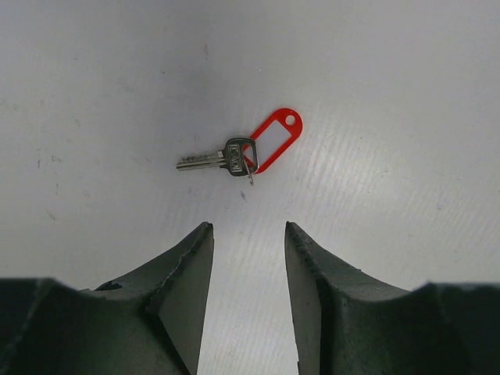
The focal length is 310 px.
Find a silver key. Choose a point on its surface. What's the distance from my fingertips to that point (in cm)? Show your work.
Where the fingertips would meet: at (250, 227), depth ~ 14.9 cm
Silver key: at (230, 159), depth ~ 19.5 cm
Forward = object depth - fingertip depth = 19.5 - 14.9 = 4.6 cm
Right of the fingertips ~ -1.3 cm
Down from the fingertips ~ -3.8 cm
Distance = sqrt(forward**2 + right**2 + down**2) = sqrt(4.6**2 + (-1.3)**2 + (-3.8)**2) = 6.1 cm
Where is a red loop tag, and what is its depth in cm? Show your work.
Location: (280, 130)
Edge pixels: (260, 126), (284, 151)
Size in the image = sqrt((284 - 260)**2 + (151 - 126)**2) = 35 px
Real size ~ 2.2 cm
Depth = focal length * real size / size in the image = 310 * 2.2 / 35 = 19.5 cm
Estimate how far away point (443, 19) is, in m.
0.177
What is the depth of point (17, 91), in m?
0.183
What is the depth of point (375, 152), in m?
0.197
